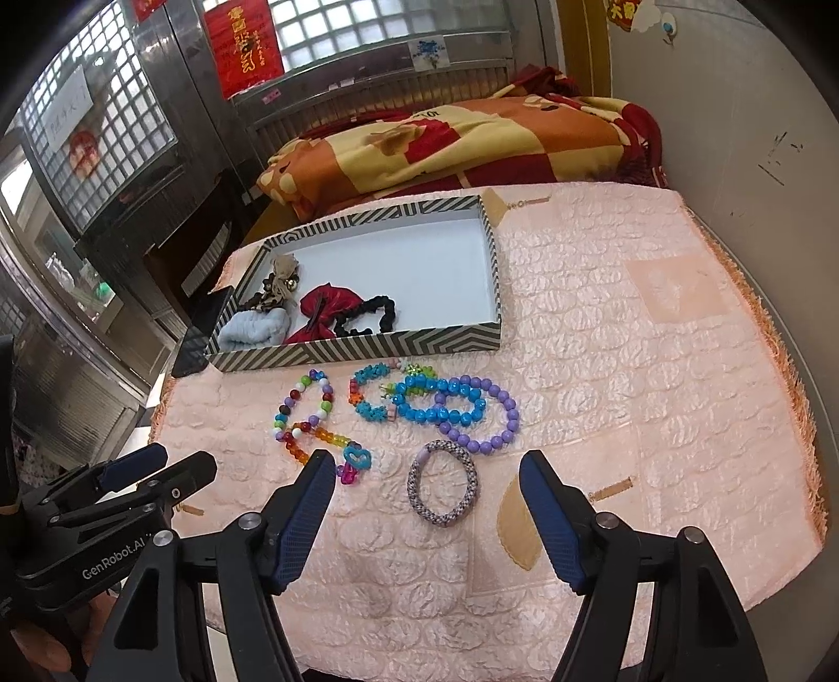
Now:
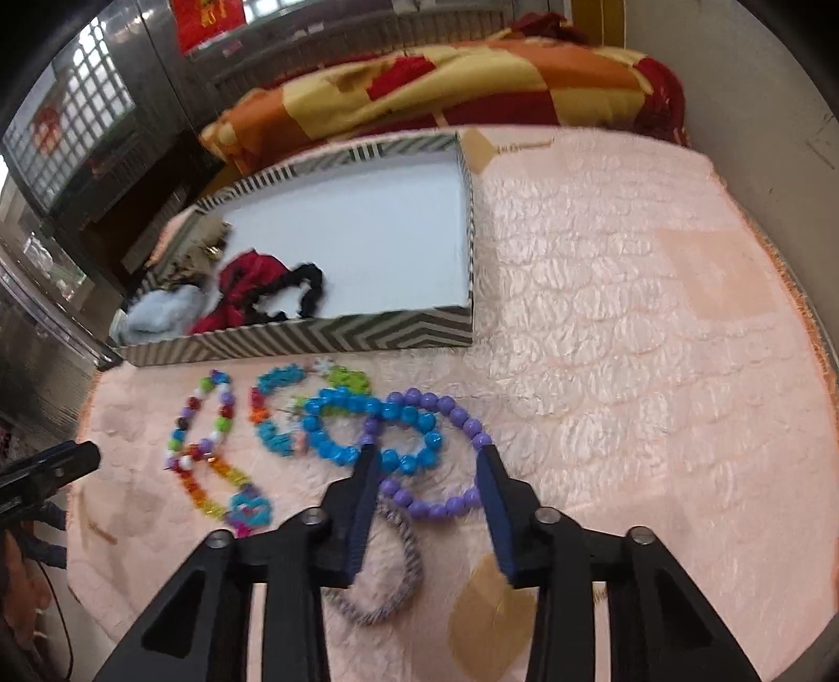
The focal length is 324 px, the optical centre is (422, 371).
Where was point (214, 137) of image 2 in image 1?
[273, 184]
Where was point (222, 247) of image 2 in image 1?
[296, 280]
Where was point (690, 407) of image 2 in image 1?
[646, 381]
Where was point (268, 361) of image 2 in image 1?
[358, 363]
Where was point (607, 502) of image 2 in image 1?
[591, 438]
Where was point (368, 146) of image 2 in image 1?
[412, 204]
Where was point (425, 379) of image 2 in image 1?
[471, 370]
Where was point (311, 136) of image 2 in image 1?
[360, 190]
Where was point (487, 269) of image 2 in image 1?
[506, 300]
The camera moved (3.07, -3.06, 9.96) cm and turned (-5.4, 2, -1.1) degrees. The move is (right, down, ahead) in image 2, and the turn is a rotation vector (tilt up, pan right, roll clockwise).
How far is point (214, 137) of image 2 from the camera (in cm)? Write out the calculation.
Match in image 1: (273, 184)
Lens distortion: too large to triangulate
Depth ≈ 27.5 cm
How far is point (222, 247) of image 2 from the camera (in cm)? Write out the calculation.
Match in image 1: (296, 280)
Lens distortion: too large to triangulate
Depth ≈ 27.4 cm
